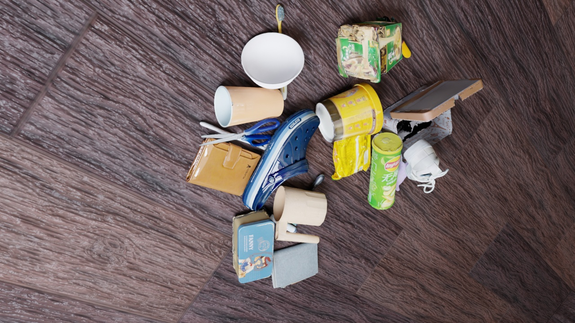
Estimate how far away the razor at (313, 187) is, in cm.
100.7
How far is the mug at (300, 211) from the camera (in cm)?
94.4
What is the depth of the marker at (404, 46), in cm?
95.6
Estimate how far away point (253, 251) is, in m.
0.921
